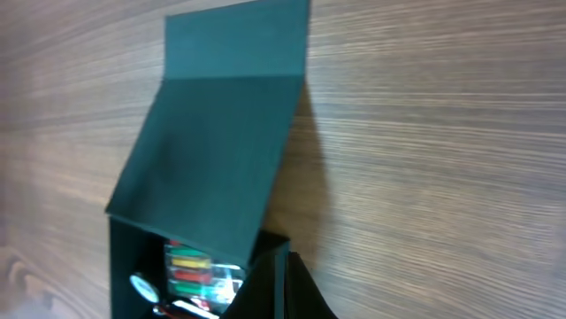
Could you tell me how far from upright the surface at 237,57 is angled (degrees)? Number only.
90
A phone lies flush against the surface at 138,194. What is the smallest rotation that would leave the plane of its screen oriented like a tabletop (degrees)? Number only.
27
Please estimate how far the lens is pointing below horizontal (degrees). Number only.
61
